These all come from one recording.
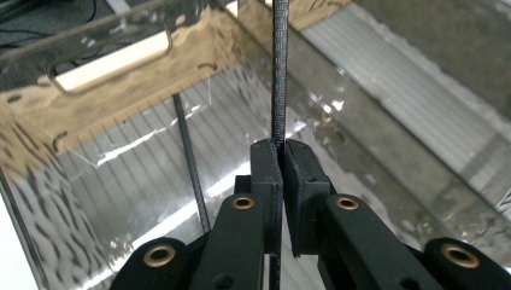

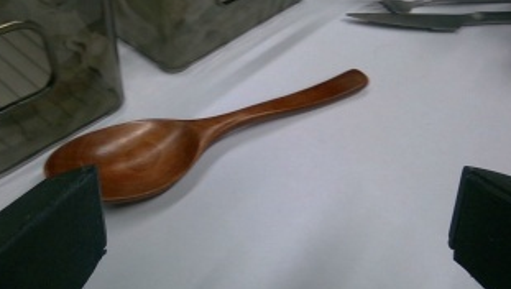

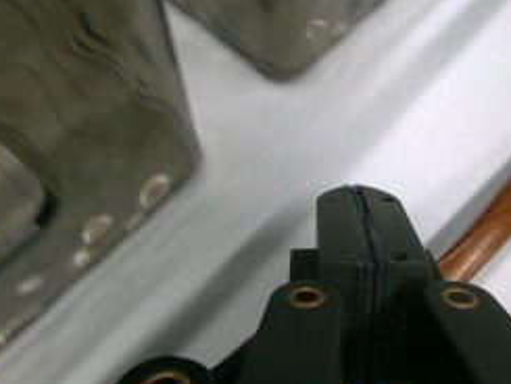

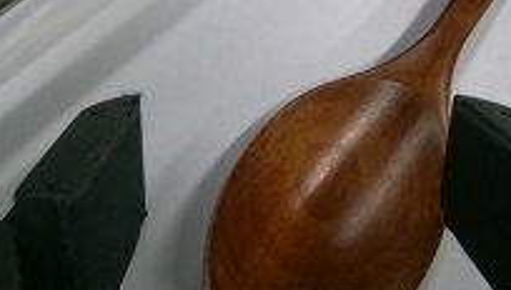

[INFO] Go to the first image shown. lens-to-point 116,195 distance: 19.0 centimeters
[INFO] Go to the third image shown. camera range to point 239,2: 12.0 centimeters
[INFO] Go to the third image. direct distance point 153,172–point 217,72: 4.8 centimeters
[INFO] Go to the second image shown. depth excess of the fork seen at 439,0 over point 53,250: 25.7 centimeters
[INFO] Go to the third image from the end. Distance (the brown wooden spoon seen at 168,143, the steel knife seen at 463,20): 27.2 centimeters
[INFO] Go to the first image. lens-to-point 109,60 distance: 18.5 centimeters
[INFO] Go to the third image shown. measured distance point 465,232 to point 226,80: 8.3 centimeters
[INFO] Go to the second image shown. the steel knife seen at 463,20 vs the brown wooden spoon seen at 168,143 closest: The brown wooden spoon
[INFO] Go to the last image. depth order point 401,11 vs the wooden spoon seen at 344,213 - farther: Point 401,11
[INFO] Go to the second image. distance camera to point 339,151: 19.2 centimeters
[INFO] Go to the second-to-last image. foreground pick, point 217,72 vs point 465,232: Point 465,232
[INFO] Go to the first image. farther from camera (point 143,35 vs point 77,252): Point 143,35
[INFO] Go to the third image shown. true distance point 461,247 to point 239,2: 8.6 centimeters
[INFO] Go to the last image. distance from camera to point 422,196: 9.8 centimeters
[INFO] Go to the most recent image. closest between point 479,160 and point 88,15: Point 479,160
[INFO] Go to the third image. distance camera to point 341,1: 12.5 centimeters
